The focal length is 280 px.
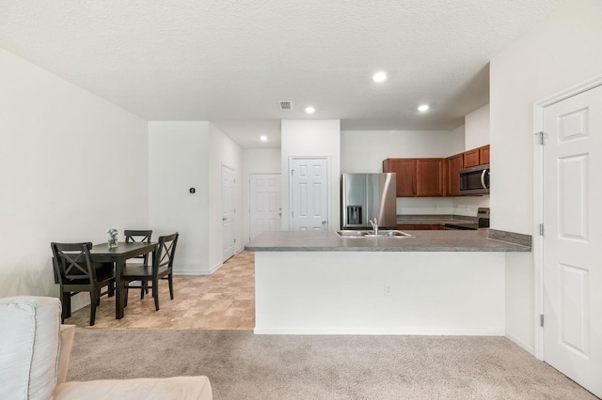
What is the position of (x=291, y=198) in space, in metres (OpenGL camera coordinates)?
(-0.17, 0.02, -4.77)

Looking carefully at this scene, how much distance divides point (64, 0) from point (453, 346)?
13.1 feet

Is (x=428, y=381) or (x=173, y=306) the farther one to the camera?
(x=173, y=306)

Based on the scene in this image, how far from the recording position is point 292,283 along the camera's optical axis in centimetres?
273

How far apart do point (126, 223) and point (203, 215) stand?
1149 mm

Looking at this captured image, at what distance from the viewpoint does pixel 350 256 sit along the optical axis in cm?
272

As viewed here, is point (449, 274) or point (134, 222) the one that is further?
point (134, 222)

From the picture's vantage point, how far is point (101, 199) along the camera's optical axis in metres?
3.82

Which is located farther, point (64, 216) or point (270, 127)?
point (270, 127)

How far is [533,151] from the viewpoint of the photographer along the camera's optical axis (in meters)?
2.24

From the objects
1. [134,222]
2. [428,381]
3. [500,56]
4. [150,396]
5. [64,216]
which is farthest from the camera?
[134,222]

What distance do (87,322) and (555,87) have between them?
15.7 feet

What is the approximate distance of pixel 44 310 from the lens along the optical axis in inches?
41.6

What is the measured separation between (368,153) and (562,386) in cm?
429

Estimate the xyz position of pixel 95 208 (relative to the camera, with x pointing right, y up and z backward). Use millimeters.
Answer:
(-2691, -117, -3717)

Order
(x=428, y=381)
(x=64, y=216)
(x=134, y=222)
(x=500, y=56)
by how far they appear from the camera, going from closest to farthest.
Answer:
1. (x=428, y=381)
2. (x=500, y=56)
3. (x=64, y=216)
4. (x=134, y=222)

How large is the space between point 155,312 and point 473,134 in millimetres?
5132

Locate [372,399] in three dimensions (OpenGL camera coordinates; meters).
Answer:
(0.45, -1.27, -1.80)

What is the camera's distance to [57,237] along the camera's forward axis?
315cm

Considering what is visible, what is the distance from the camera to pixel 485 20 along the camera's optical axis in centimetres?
216

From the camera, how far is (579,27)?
6.13 feet

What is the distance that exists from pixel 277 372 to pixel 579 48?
3051mm

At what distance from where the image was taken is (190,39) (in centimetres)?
239
